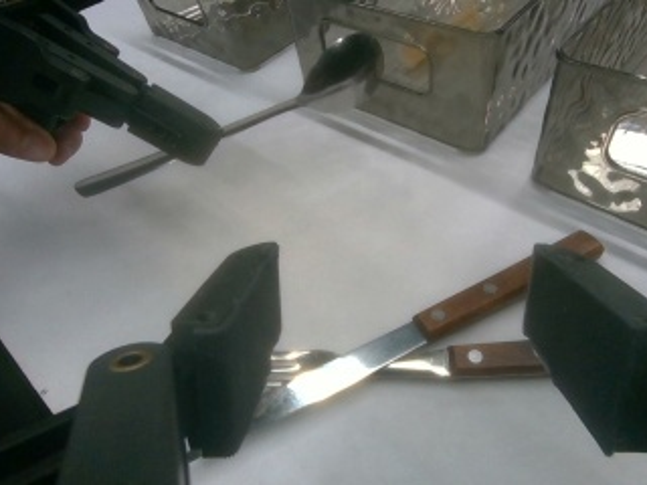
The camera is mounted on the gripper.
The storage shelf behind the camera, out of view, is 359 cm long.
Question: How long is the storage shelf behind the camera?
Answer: 359 cm

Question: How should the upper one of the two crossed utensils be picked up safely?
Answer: Grip it by its wooden handle and keep clear of the blade.

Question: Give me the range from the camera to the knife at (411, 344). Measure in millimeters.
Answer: Approximately 186 mm

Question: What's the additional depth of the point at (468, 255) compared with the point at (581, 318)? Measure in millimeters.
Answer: Approximately 142 mm

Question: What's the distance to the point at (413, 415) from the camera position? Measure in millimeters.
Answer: Approximately 174 mm

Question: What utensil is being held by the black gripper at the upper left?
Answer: A metal spoon

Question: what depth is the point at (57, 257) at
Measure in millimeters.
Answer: Approximately 267 mm

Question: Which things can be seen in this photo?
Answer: Spoon, knife, fork, metal bins, black grippers, fingers

